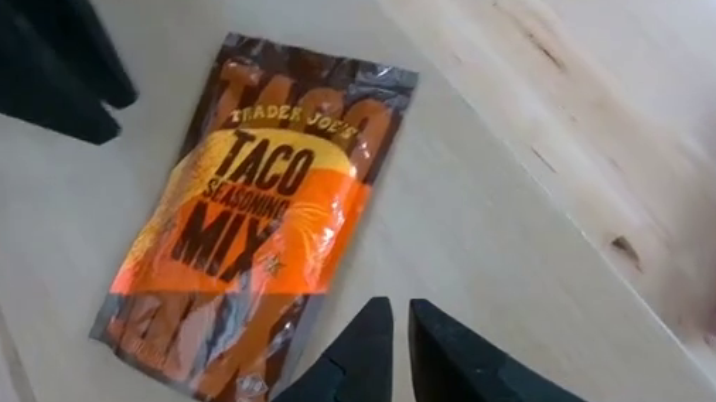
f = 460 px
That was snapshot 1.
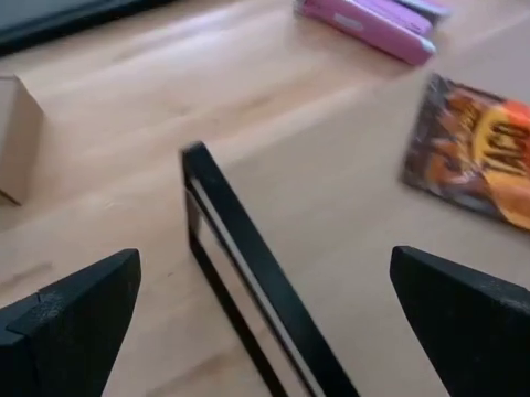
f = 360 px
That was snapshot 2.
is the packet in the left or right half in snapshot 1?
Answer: Left.
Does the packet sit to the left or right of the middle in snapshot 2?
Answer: Right.
